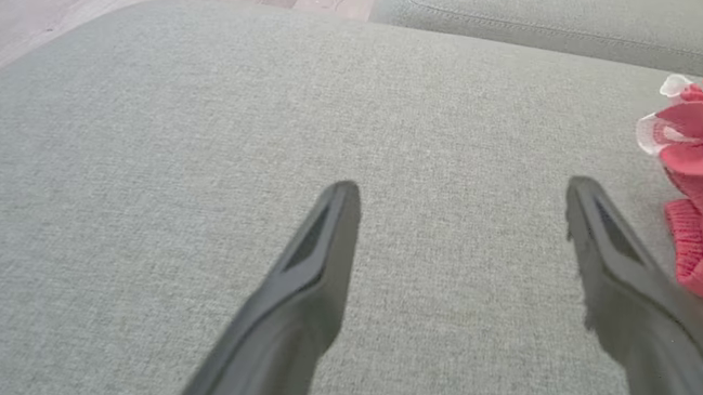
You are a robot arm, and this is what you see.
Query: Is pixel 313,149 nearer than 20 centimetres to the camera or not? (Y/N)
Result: N
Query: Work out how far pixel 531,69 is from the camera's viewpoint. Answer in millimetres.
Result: 403 millimetres from the camera.
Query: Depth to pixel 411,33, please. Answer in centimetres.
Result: I'd say 46.5 centimetres.
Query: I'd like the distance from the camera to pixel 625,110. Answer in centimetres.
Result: 35.2 centimetres, roughly.
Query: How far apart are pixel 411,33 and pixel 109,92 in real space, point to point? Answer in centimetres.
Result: Best guess: 24.3 centimetres.
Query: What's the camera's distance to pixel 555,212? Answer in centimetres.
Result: About 26.7 centimetres.
